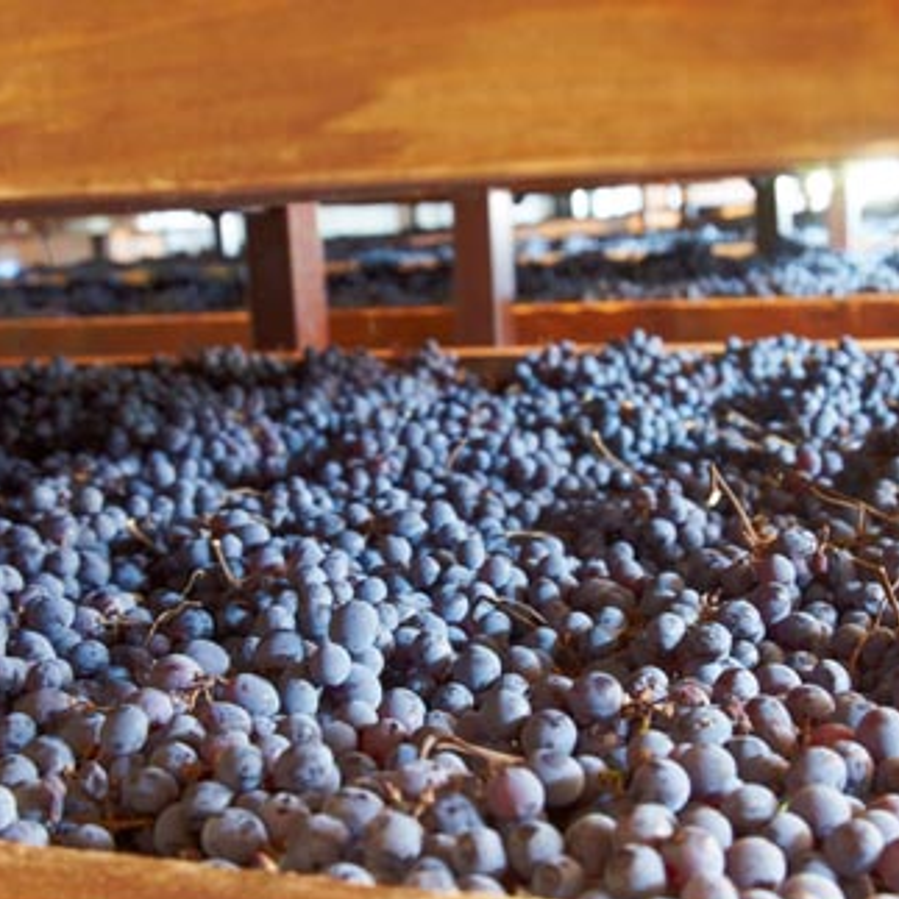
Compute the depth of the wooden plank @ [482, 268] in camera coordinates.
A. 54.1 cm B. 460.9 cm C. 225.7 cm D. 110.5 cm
C
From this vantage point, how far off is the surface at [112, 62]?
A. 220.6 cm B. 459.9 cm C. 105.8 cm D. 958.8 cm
C
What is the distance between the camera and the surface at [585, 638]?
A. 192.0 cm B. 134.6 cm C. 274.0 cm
B
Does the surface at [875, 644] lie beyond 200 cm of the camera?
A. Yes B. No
B
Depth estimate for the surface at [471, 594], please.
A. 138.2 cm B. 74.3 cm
A
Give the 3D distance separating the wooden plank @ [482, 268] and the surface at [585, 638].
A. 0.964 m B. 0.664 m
A
